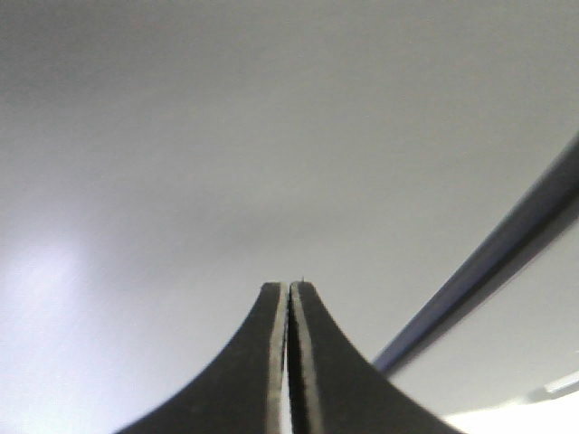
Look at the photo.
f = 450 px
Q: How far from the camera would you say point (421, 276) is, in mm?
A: 225 mm from the camera.
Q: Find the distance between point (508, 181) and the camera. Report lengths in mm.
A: Somewhere near 172 mm.
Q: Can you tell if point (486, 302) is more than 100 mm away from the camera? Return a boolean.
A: true
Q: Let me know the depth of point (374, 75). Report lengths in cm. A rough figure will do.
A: About 12 cm from the camera.
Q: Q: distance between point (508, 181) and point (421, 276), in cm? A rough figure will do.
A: ~7 cm
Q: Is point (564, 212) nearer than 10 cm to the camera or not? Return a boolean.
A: false
